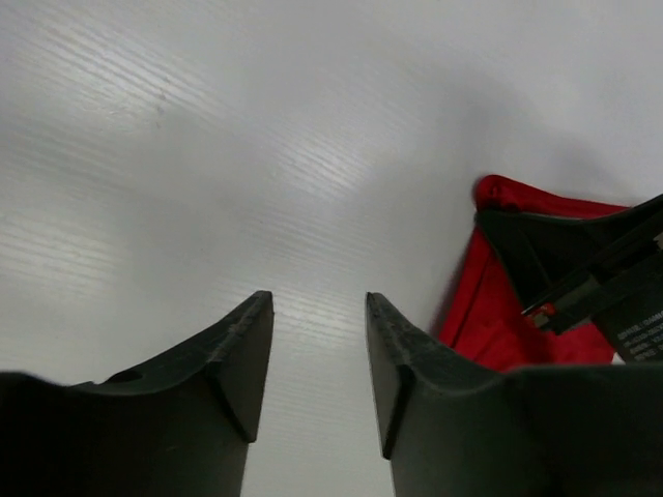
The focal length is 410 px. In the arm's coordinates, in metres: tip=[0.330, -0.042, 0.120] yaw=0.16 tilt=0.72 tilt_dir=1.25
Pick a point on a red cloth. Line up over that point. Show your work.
Red cloth: at (487, 328)
Where the gripper would land: (257, 237)
Gap right in the image ≈ 0.187 m
Gap up in the image ≈ -0.094 m
Image right, in the arm's axes = (cos(yaw), sin(yaw)) = (cos(0.16), sin(0.16)) = (0.987, 0.159)
Image up, in the arm's axes = (-sin(yaw), cos(yaw)) = (-0.159, 0.987)
Move = gap right × image right + gap up × image up = 0.187 × (0.987, 0.159) + (-0.094) × (-0.159, 0.987) = (0.200, -0.063) m
Target = tip + move = (0.330, -0.042) + (0.200, -0.063) = (0.530, -0.105) m
Length of the move = √(0.200² + (-0.063)²) = 0.210 m
Lined up to begin with (within 0.02 m)? 0.210 ≥ 0.02, so no
